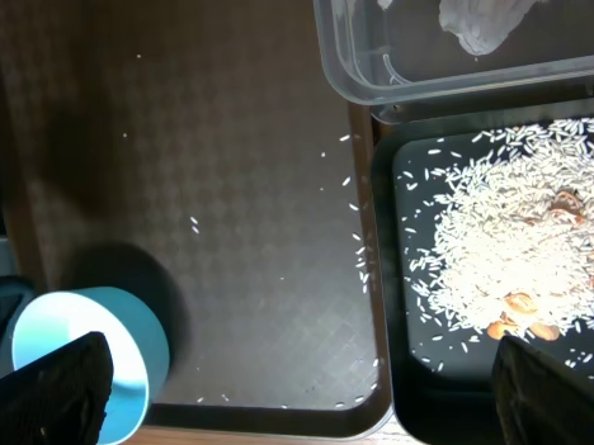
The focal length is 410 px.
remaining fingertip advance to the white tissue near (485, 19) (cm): 16.9
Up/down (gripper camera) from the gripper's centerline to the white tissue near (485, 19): up
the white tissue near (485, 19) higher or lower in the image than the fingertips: higher
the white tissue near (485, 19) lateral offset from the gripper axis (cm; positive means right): +9.9
